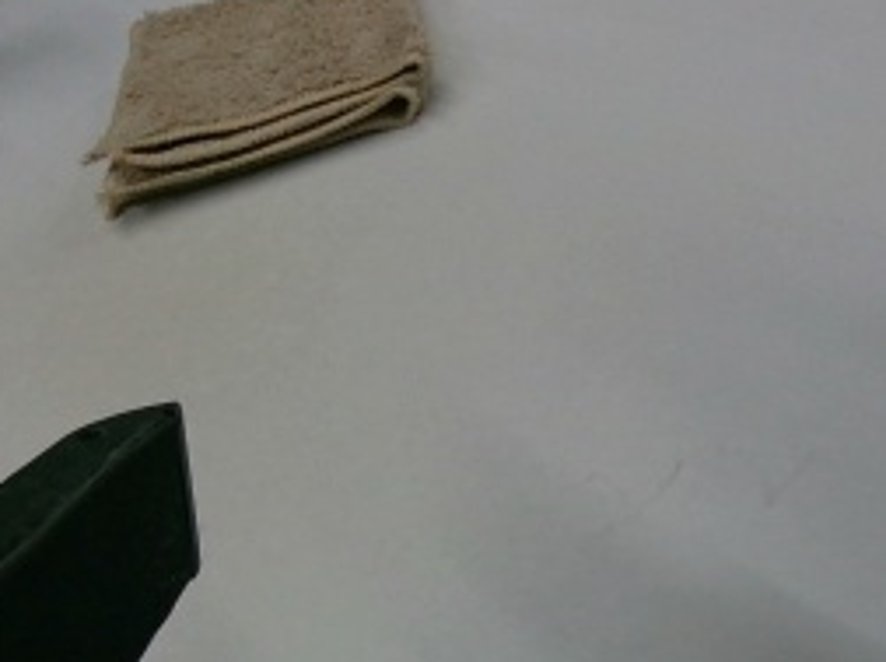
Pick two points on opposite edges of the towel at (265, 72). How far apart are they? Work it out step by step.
Actual span ≈ 12.7 cm
Endpoints: (113, 121), (421, 24)
Span in pixels = √((421 − 113)² + (121 − 24)²) = 323 px
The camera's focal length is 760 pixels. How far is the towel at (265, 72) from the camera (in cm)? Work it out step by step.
Depth = focal length × actual span ÷ span in pixels = 760 × 12.7 ÷ 323 = 29.9 cm
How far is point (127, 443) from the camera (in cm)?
7.9
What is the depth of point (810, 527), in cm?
14.2
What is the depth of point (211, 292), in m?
0.235
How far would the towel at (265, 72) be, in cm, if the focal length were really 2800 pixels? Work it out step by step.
Depth = focal length × actual span ÷ span in pixels = 2800 × 12.7 ÷ 323 = 110.1 cm
